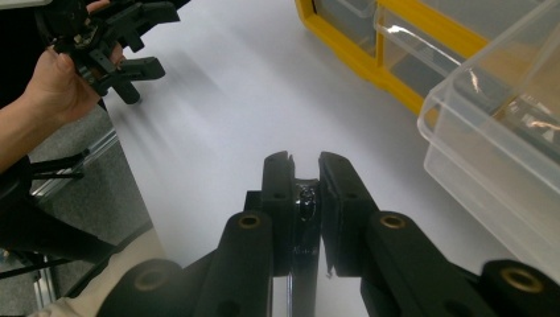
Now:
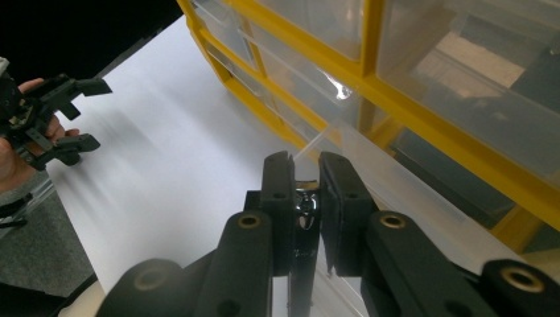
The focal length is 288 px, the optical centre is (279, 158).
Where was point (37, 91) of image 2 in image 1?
[103, 13]
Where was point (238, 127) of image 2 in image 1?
[318, 72]
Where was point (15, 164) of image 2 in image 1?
[77, 92]
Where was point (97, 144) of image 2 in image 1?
[161, 72]
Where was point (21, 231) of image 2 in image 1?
[78, 183]
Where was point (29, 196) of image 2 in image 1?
[87, 151]
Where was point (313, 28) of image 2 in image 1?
out of view
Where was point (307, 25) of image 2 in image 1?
out of view
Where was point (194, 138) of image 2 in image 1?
[265, 82]
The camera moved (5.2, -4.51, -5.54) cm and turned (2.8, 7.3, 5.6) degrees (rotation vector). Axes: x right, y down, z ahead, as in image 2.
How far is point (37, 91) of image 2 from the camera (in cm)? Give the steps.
In image 1: (103, 13)
Lens distortion: small
Corrected for the turn = (103, 13) rotated by (-2.8, -7.3, -5.6) degrees = (39, 38)
Parallax in y = 38 - 91 = -53 px
Pixels from centre = 38 - 158 = -120 px
Depth = (focal length * move down - pixels from centre * move ahead) / parallax = (288 * (-4.51) - (-120) * (-5.54)) / (-53) = (-1298.88 - 664.8) / (-53) = -1963.68 / (-53) = 37.1 cm
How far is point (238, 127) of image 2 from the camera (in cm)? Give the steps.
In image 1: (318, 72)
Lens distortion: small
Corrected for the turn = (318, 72) rotated by (-2.8, -7.3, -5.6) degrees = (273, 86)
Parallax in y = 86 - 127 = -41 px
Pixels from centre = 86 - 158 = -72 px
Depth = (focal length * move down - pixels from centre * move ahead) / parallax = (288 * (-4.51) - (-72) * (-5.54)) / (-41) = (-1298.88 - 398.88) / (-41) = -1697.76 / (-41) = 41.4 cm
